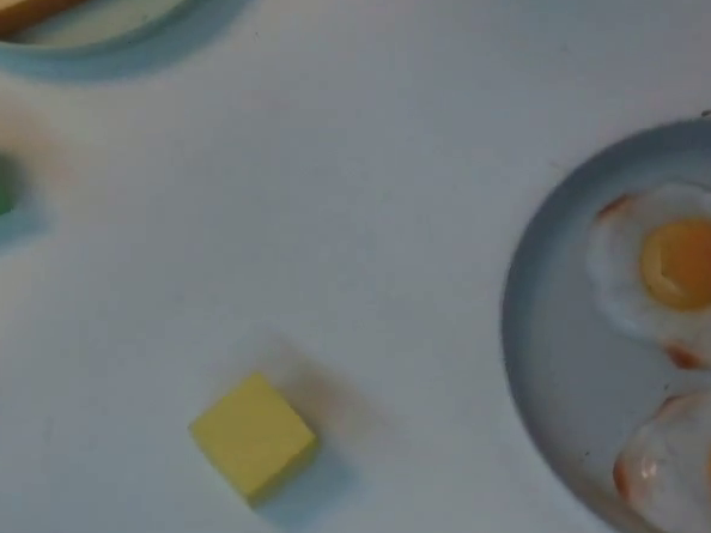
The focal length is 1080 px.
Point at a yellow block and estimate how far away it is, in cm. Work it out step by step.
Pixel: (255, 437)
Edges: (220, 399), (289, 479)
Size in the image = sqrt((289 - 220)^2 + (479 - 399)^2) = 106 px
Actual size: about 4.1 cm
Distance = focal length * actual size / size in the image = 1080 * 4.1 / 106 = 41.8 cm
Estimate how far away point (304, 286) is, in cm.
45.6
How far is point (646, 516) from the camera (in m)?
0.420
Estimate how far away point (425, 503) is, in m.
0.431
